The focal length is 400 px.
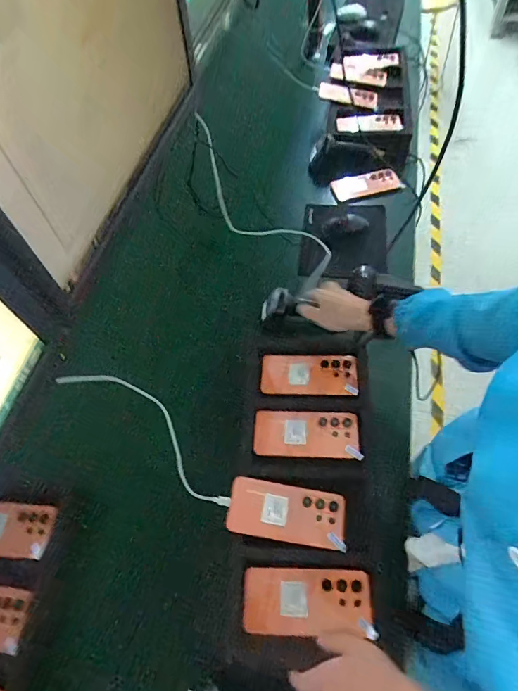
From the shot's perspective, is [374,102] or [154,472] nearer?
[154,472]

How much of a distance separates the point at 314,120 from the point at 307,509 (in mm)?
1011

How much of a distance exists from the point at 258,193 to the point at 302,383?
22.52 inches

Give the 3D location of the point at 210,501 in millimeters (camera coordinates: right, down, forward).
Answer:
(-73, 235, 599)

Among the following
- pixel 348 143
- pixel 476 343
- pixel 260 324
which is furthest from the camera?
pixel 348 143

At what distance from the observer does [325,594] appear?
542 mm

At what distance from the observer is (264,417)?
2.235ft

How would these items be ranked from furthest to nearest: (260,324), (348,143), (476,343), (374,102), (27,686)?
1. (374,102)
2. (348,143)
3. (260,324)
4. (27,686)
5. (476,343)

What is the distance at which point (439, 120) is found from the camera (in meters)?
2.160

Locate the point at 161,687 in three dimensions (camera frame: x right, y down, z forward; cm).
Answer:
(-12.9, 45.1, 52.4)

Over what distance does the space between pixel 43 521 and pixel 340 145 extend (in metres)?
1.040

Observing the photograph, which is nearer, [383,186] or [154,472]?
[154,472]

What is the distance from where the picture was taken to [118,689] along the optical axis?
0.526 m

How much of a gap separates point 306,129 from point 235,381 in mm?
793

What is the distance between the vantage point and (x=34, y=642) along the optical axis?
0.558 meters

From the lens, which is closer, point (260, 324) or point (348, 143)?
point (260, 324)

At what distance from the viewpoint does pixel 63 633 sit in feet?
1.835

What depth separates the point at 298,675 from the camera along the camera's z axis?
0.480 m

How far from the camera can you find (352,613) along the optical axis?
530mm

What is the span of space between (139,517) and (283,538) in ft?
0.721

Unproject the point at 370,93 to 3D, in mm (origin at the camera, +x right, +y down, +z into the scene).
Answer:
(327, -740, 1165)

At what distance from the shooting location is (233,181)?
1.051m

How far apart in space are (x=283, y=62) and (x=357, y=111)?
0.790ft
